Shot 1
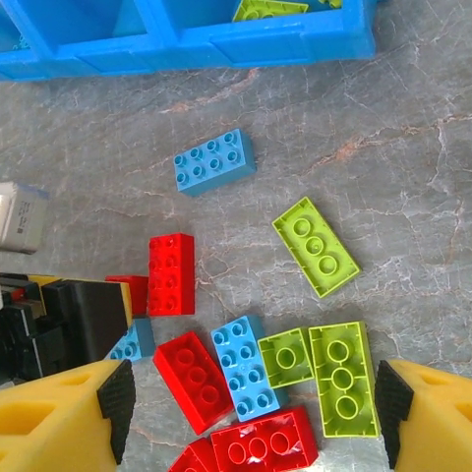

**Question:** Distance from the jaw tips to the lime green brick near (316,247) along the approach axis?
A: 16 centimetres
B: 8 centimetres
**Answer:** A

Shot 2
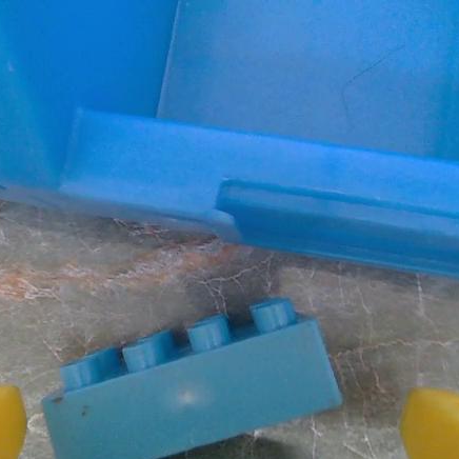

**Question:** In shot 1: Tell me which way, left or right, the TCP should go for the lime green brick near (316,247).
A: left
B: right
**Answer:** B

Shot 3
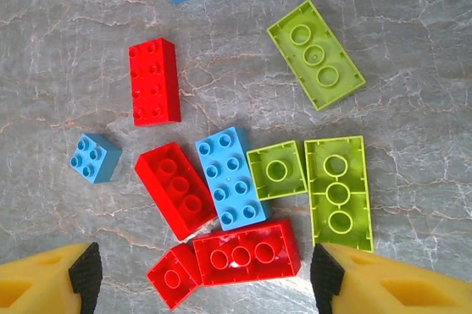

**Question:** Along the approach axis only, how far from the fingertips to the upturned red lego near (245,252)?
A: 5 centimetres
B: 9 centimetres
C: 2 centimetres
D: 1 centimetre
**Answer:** B

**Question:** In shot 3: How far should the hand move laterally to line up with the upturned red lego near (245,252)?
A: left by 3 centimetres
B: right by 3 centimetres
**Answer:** B

